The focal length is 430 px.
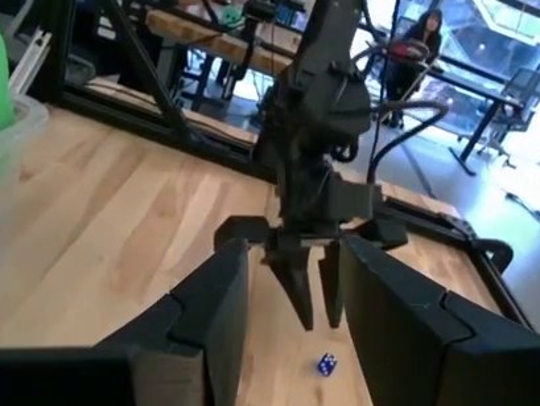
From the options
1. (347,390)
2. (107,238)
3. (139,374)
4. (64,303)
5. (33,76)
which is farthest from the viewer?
(33,76)

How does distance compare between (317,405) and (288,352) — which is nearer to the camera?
(317,405)

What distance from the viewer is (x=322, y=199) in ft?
1.24

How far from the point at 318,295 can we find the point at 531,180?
4896 mm

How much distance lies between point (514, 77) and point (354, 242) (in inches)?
208.65

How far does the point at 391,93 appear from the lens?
410.8cm

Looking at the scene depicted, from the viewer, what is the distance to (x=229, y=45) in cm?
155.8

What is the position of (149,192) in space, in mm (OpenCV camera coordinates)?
(-154, -14, 547)

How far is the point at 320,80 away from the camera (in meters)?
0.38

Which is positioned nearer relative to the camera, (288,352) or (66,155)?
(288,352)

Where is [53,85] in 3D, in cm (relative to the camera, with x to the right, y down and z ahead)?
(-32.9, -17.8, 63.9)

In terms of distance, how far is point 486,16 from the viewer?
4373 mm

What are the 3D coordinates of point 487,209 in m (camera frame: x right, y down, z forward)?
(1.876, 0.055, 3.740)

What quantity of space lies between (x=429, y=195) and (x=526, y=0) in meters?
2.46

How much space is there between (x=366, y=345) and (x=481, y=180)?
191.51 inches

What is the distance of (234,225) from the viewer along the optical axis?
373 mm

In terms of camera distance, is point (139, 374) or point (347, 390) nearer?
point (139, 374)

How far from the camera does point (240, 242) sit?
0.10 m

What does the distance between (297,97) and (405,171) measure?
352.1 centimetres

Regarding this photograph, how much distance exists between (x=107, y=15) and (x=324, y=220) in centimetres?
44.8

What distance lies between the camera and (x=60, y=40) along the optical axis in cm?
61.0

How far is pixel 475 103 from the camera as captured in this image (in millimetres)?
4660

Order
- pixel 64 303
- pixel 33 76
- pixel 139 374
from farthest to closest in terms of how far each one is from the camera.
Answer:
pixel 33 76 → pixel 64 303 → pixel 139 374
